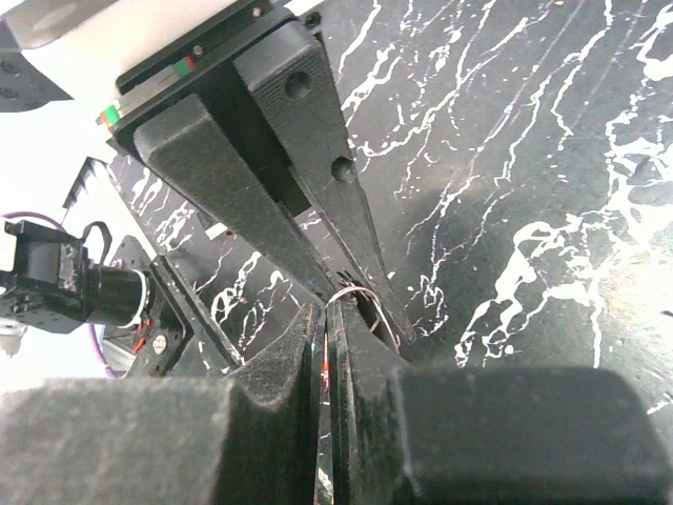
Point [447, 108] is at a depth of 11 inches.
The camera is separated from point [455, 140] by 11 inches.
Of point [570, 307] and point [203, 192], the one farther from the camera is point [570, 307].
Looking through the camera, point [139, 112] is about 4 inches away.
